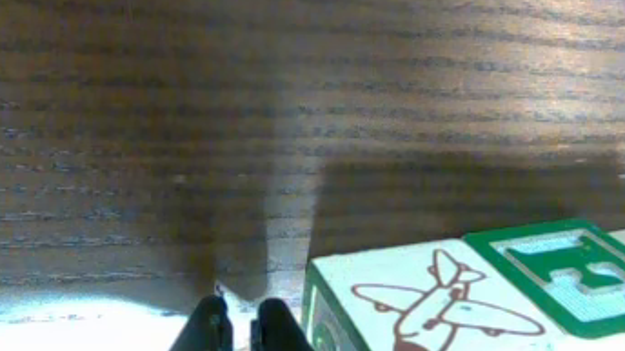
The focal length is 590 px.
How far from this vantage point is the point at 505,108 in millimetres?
109

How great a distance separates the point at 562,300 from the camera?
0.336ft

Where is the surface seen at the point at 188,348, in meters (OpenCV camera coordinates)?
(-0.016, 0.022, 0.075)

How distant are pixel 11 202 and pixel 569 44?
0.10 m

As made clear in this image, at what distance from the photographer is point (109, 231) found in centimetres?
8.9

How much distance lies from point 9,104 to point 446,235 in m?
0.08

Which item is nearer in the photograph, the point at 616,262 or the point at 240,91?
the point at 240,91

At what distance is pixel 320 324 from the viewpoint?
0.337ft

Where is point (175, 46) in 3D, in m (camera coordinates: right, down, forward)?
(-0.019, -0.018, 0.080)

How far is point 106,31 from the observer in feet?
0.25

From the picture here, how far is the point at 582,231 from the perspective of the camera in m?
0.12

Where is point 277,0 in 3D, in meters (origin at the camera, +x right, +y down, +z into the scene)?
(-0.005, -0.025, 0.083)

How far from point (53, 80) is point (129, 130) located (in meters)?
0.01

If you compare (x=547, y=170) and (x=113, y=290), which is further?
(x=547, y=170)

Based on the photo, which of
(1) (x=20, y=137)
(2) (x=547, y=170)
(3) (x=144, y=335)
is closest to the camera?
(1) (x=20, y=137)

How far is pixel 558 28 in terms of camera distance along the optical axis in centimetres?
10.6

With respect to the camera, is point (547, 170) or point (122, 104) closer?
point (122, 104)

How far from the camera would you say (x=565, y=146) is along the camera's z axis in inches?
4.70

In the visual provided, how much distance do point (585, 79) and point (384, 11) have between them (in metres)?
0.05

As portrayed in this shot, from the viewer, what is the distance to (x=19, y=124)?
0.08 metres

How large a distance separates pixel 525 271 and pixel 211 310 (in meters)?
0.06

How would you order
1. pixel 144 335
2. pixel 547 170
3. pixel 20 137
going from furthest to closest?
pixel 547 170, pixel 144 335, pixel 20 137
